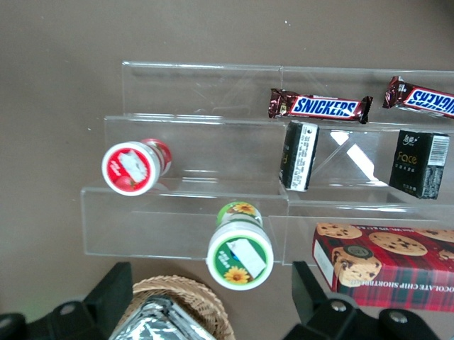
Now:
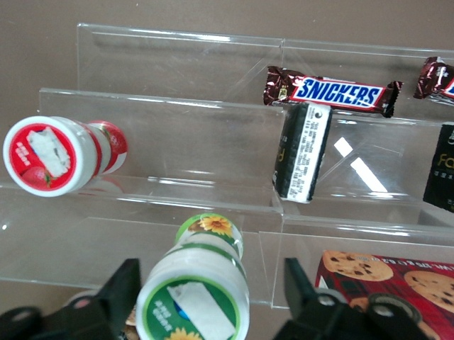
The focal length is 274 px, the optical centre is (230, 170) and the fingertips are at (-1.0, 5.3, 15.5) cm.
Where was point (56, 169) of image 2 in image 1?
[137, 177]
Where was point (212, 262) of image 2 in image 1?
[250, 227]
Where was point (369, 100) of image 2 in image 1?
[348, 111]
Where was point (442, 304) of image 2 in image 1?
[388, 248]
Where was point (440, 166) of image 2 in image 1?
[399, 160]
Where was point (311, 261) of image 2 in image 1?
[309, 233]
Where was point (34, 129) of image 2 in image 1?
[122, 151]
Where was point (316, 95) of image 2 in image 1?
[309, 110]
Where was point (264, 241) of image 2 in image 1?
[274, 222]
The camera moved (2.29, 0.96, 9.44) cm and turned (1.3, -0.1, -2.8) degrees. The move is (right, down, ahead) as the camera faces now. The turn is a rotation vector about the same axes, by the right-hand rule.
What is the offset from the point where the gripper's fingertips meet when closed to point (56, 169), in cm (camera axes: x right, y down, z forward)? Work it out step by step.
Same point in image 1: (137, 177)
Lens distortion: small
Without the rotation = (137, 177) rotated by (-1.3, 0.1, 2.8) degrees = (137, 179)
Disparity in x = 137 - 56 = 81 px
Pixels from centre = 137 - 230 = -93 px
Depth = (focal length * move right - pixels from centre * move ahead) / disparity = (274 * 2.29 - (-93) * 9.44) / 81 = (627.46 - (-877.92)) / 81 = 1505.38 / 81 = 18.6 cm
Right of the camera: about -12.0 cm
Down from the camera: about -0.1 cm
Offset = (right, down, depth) - fingertips = (-12.0, -0.1, 18.6) - (-1.0, 5.3, 15.5) = (-11.0, -5.4, 3.1) cm
Would the fingertips close on that exact spot? no
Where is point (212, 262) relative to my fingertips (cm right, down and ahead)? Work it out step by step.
Same point in image 1: (250, 227)
Lens distortion: small
Without the rotation = (250, 227) rotated by (-1.3, 0.1, 2.8) degrees = (248, 234)
Disparity in x = 248 - 212 = 36 px
Pixels from centre = 248 - 230 = 18 px
Depth = (focal length * move right - pixels from centre * move ahead) / disparity = (274 * 2.29 - 18 * 9.44) / 36 = (627.46 - 169.92) / 36 = 457.54 / 36 = 12.7 cm
Right of the camera = (x - centre x) * depth / focal length = (212 - 230) * 12.7 / 274 = -0.8 cm
Down from the camera = (y - centre y) * depth / focal length = (262 - 170) * 12.7 / 274 = 4.3 cm
Offset = (right, down, depth) - fingertips = (-0.8, 4.3, 12.7) - (-1.0, 5.3, 15.5) = (0.2, -1.0, -2.8) cm
Would the fingertips close on that exact spot? maybe
